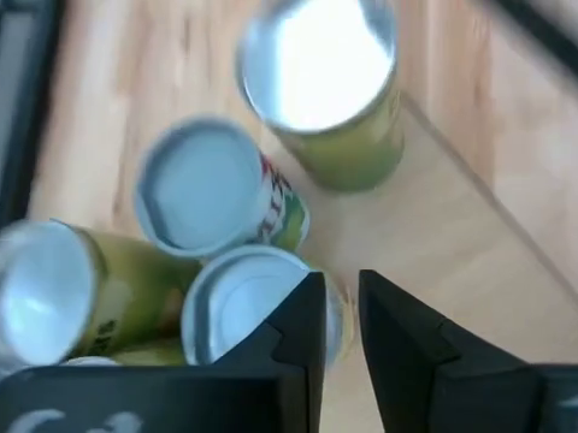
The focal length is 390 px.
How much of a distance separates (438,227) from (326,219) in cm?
6.6

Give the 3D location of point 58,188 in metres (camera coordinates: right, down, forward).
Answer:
(-0.214, -0.026, 0.369)

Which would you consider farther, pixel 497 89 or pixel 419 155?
pixel 497 89

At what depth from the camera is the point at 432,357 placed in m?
0.060

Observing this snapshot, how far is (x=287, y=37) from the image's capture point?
0.537ft

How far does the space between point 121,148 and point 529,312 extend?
0.340 meters

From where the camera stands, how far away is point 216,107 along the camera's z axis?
0.338m

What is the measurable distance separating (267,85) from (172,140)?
57 mm

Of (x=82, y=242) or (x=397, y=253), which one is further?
(x=397, y=253)

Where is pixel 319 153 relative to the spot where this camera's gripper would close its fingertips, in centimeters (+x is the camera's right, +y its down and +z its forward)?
(0.0, -4.8, 6.5)

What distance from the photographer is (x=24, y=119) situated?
0.380 metres

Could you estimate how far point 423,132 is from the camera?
23.7 cm

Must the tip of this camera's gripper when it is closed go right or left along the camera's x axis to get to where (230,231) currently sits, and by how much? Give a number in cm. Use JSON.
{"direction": "left", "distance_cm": 4.0}

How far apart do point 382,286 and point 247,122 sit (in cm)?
25.9

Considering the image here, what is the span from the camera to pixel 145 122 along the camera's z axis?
35.6 cm

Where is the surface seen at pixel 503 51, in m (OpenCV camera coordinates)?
(0.156, -0.120, 0.276)

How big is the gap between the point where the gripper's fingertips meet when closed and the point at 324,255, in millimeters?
130

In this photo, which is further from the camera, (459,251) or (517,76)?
(517,76)

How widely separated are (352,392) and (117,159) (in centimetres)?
28.0

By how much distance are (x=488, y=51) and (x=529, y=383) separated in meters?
0.305

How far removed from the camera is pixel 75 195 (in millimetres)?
362

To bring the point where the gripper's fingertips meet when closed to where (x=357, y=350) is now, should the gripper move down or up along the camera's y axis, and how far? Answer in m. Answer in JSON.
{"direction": "down", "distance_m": 0.056}

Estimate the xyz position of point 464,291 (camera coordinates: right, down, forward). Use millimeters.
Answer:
(97, 41, 210)

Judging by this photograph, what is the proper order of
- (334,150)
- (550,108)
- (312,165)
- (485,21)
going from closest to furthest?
(334,150) < (312,165) < (550,108) < (485,21)

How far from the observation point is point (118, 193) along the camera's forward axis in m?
0.349

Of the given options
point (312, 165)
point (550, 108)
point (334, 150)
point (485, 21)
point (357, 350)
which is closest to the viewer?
point (334, 150)

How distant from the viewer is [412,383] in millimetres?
66
